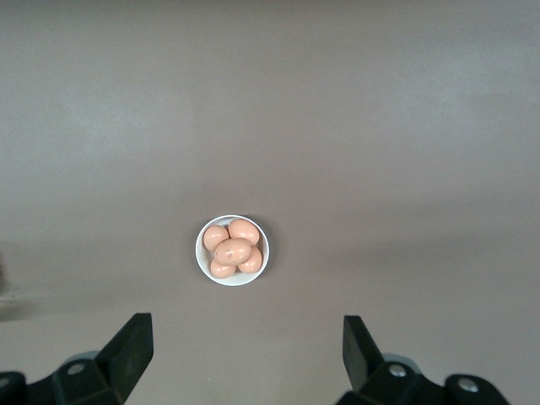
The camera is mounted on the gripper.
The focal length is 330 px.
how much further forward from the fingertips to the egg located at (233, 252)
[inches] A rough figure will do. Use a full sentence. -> The axial distance from the jaws to the egg located at (233, 252) is 13 in.
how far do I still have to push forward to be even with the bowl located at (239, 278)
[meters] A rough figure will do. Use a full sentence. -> The axial distance from the jaws to the bowl located at (239, 278) is 0.36 m.
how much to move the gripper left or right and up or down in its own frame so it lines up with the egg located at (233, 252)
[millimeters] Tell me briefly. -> Go 44 mm to the left and 50 mm down.
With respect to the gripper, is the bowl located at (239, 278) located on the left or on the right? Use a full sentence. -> Relative to the end effector, the bowl located at (239, 278) falls on the left.
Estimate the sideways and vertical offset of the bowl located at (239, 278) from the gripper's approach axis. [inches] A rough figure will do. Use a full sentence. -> Move the gripper 2 in to the left and 4 in down.
